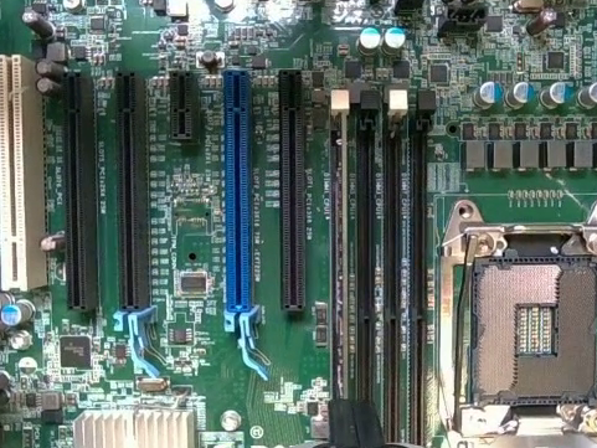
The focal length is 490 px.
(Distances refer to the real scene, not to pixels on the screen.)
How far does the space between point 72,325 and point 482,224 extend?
16.8 cm

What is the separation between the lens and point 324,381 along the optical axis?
0.194 meters

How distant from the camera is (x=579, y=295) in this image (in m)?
0.189

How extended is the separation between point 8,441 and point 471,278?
197mm

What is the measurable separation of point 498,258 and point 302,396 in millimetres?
95

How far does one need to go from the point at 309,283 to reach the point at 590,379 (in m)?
0.119

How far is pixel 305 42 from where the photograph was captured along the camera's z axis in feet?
0.632

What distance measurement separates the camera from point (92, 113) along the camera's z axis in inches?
7.56

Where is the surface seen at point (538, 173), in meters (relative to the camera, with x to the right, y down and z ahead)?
(0.095, -0.020, 0.190)

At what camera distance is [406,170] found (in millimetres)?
191

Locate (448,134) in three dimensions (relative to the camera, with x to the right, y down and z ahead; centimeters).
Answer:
(5.9, -3.5, 19.1)

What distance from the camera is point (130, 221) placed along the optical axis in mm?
192

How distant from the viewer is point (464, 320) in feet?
0.626

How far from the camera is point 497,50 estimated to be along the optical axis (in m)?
0.190

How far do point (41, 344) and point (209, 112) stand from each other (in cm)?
11.5

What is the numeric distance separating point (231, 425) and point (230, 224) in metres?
0.081

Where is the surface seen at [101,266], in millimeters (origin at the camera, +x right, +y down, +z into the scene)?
(-78, 17, 195)

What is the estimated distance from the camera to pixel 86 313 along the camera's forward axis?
0.644 ft
